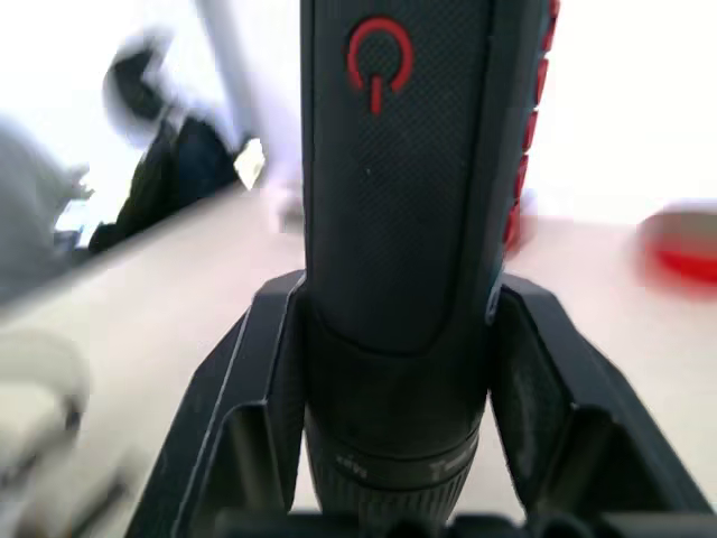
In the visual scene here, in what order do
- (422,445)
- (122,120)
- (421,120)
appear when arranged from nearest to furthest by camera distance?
(421,120), (422,445), (122,120)

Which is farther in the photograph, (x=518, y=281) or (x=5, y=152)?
(x=5, y=152)

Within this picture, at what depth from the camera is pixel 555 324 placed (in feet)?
0.221

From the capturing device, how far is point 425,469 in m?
0.081

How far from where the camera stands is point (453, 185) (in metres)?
0.061

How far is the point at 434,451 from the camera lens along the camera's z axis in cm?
8.0

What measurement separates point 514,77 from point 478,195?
0.016 metres

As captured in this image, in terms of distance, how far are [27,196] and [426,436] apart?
3.463 ft

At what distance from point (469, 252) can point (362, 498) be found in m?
0.054

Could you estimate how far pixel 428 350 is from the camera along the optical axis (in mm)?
71

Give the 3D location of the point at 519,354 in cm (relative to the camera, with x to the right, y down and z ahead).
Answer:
(2.6, 1.4, 7.0)

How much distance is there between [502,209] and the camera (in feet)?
0.210

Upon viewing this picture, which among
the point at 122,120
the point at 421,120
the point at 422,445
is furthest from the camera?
the point at 122,120

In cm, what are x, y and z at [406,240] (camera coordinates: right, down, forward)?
(0.7, -0.4, 6.4)

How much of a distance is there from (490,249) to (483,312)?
11mm

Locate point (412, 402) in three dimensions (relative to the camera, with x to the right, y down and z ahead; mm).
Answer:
(9, 24, 75)

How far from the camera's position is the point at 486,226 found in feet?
0.209

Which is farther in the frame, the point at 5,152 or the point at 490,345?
the point at 5,152

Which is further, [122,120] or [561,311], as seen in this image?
[122,120]

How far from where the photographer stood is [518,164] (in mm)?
63

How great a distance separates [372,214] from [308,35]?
27mm

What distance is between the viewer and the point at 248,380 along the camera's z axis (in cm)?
6.1

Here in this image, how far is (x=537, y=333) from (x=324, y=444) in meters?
0.047
